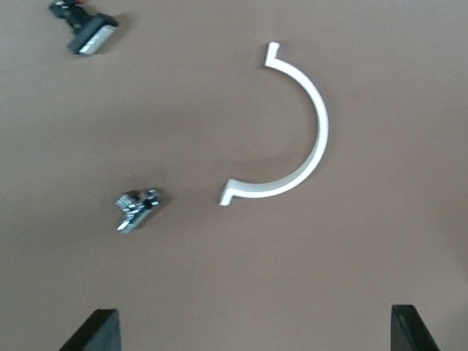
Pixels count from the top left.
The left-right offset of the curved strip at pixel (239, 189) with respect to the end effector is 4.5 cm to the left.
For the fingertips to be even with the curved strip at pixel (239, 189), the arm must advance 37.3 cm.
